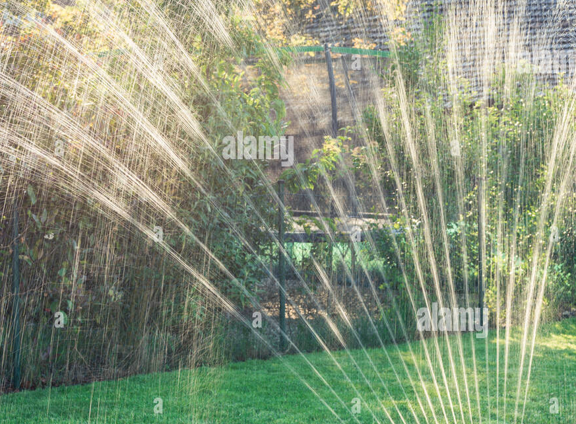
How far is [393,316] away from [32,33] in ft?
17.7

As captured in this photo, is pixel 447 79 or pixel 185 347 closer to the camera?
pixel 185 347

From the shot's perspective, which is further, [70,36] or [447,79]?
[447,79]

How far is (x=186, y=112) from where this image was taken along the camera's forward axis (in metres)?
7.86

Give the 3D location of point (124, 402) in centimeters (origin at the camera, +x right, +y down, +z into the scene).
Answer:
(-146, 169, 656)

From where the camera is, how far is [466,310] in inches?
388

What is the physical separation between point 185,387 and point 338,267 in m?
2.89

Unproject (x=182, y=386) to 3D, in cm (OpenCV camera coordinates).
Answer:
(-101, 166, 705)

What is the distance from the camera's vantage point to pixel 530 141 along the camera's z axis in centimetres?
1119

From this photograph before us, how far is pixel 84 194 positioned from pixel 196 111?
1.56 meters

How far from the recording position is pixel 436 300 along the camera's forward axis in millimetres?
9846

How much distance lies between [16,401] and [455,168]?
22.7 feet

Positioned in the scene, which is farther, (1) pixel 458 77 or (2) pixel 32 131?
(1) pixel 458 77

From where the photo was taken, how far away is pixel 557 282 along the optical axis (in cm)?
1099

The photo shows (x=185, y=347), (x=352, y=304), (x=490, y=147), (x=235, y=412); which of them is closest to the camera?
(x=235, y=412)

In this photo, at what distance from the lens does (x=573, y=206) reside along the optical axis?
11.4 m

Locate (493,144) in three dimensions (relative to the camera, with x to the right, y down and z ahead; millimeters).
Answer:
(3020, -998, 10888)

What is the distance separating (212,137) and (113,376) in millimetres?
2670

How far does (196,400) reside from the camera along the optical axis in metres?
6.67

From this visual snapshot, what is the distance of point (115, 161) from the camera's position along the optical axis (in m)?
7.28

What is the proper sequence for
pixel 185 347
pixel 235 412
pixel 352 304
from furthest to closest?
pixel 352 304 > pixel 185 347 > pixel 235 412

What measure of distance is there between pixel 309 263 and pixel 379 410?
2.92 meters

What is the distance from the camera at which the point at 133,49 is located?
7836 mm
